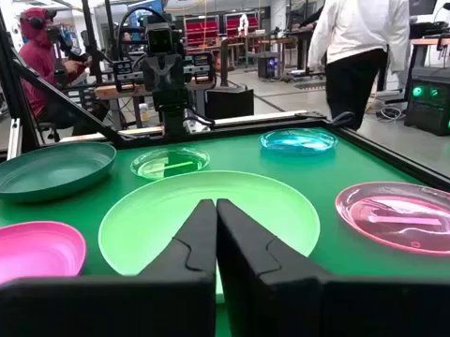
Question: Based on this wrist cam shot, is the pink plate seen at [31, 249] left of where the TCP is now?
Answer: Yes

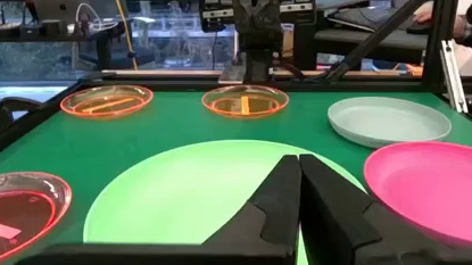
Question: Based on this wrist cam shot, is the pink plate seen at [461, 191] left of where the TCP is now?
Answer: No

